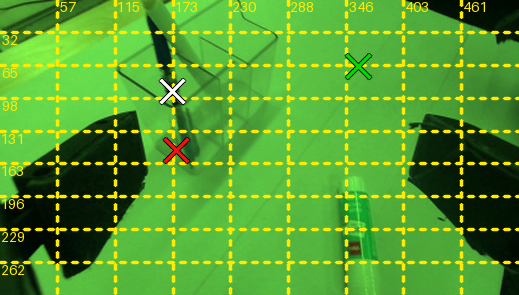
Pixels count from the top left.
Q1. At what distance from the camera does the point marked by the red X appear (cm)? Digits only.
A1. 23.7

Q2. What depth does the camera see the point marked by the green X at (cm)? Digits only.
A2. 36.1

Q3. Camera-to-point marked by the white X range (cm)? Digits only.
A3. 21.8

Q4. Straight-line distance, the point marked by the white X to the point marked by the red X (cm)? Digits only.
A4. 5.1

